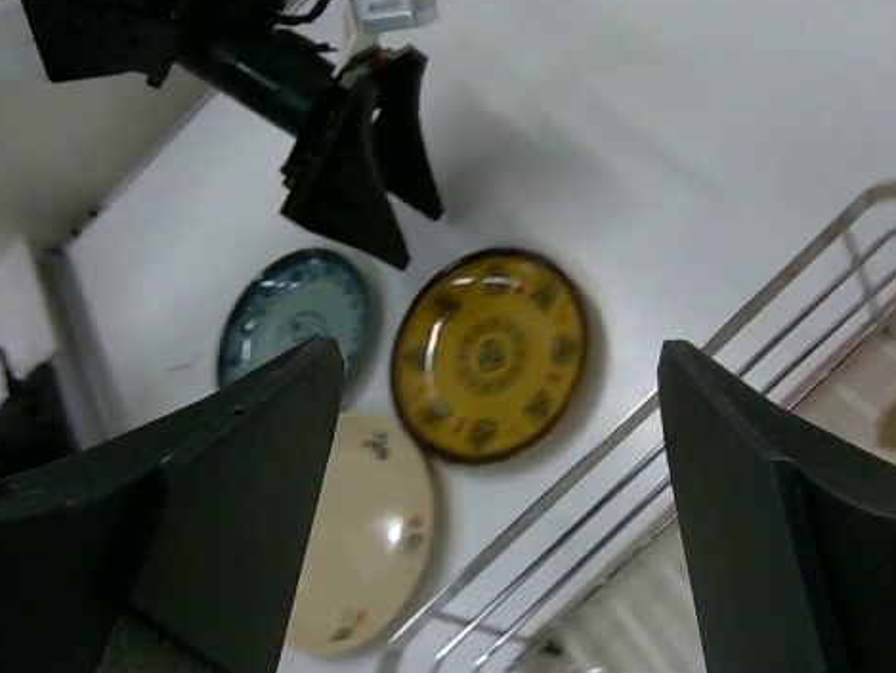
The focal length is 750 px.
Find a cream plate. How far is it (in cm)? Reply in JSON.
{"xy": [371, 536], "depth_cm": 49.6}
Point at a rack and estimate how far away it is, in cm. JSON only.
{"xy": [568, 622], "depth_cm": 39.7}
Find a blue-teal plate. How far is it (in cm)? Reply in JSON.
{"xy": [308, 293], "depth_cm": 61.0}
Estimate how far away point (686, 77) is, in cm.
54.0
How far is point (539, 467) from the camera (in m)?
0.465
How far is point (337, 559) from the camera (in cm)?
50.0
